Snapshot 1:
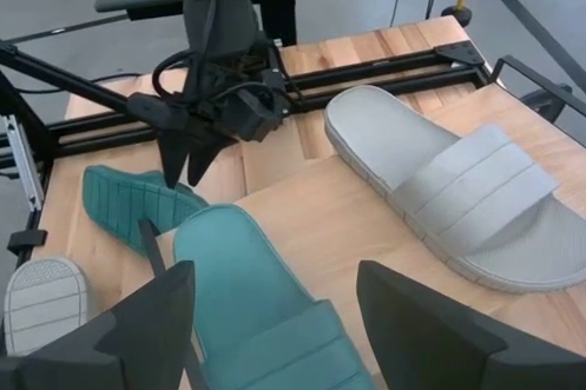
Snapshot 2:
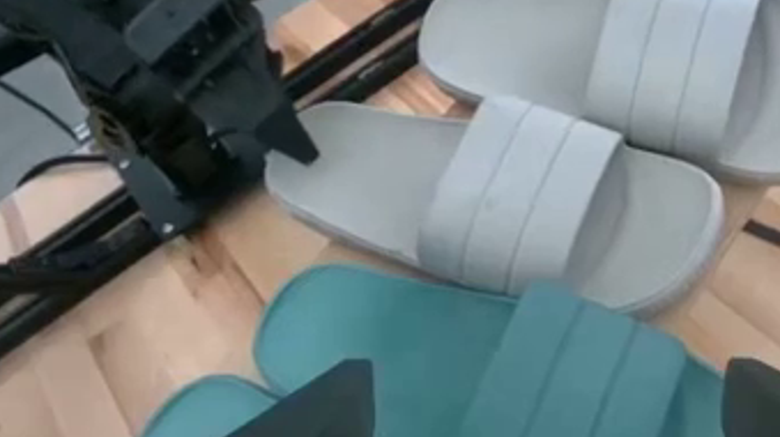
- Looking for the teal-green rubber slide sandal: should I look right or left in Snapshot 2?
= right
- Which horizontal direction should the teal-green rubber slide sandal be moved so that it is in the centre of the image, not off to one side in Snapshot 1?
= right
